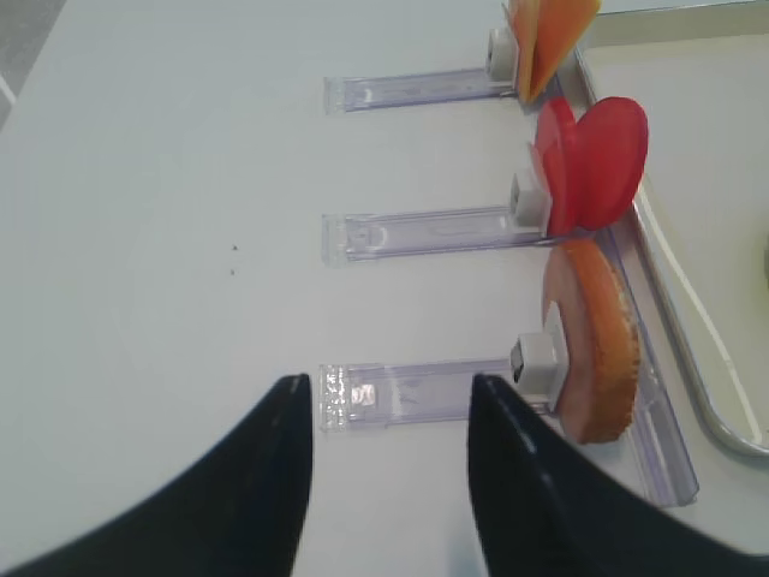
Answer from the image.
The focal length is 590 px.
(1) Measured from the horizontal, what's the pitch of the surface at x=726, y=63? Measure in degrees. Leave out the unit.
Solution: 2
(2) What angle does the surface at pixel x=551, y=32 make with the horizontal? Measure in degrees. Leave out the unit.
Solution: 72
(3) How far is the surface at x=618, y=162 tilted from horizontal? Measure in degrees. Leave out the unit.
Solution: 58
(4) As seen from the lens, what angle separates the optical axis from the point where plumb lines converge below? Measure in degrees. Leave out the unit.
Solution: 33
